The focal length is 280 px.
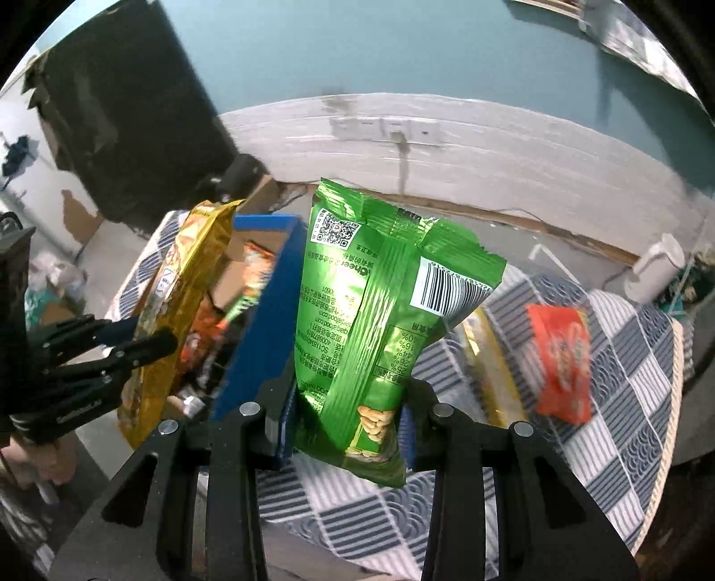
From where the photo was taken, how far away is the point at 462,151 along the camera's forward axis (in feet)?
2.203

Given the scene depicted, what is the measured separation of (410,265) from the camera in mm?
78

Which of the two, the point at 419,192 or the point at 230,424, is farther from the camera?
the point at 419,192

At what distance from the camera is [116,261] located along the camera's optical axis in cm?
132.6

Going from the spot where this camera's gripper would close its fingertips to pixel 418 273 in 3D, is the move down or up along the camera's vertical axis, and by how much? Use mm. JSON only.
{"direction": "up", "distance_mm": 41}

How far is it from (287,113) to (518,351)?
3.058 feet

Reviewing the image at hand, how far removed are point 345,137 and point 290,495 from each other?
3.010 feet

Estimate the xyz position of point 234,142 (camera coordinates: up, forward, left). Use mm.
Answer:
(631, 992, 476)

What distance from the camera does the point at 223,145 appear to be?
0.960 metres

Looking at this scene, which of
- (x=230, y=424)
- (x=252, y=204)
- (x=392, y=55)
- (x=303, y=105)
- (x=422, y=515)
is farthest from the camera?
(x=252, y=204)

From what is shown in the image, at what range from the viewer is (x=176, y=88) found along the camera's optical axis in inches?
25.75

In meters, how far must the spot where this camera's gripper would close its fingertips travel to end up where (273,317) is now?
0.182

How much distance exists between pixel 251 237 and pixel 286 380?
0.338 m

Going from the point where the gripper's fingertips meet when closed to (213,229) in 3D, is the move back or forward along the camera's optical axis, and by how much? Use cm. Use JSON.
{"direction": "forward", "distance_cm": 5.3}

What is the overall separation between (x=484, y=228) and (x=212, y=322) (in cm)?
82.8

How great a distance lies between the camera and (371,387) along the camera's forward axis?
3.25 inches

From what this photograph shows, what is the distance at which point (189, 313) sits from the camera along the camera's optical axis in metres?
0.185

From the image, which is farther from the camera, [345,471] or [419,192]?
[419,192]

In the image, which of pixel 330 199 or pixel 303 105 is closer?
pixel 330 199

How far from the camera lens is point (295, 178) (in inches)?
42.33

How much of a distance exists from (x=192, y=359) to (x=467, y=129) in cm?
79.7

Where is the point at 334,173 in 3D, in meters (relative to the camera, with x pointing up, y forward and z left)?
(0.436, 0.968, 0.045)

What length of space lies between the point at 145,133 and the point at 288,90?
51.4 cm

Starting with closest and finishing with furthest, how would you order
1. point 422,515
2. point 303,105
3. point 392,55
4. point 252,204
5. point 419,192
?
point 422,515, point 392,55, point 303,105, point 419,192, point 252,204

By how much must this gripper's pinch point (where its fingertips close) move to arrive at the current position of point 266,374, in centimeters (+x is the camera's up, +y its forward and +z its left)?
(-5.8, 16.1, 9.1)

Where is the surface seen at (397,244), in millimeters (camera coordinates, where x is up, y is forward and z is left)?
(14, 80, -15)

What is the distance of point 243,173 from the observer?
0.981 metres
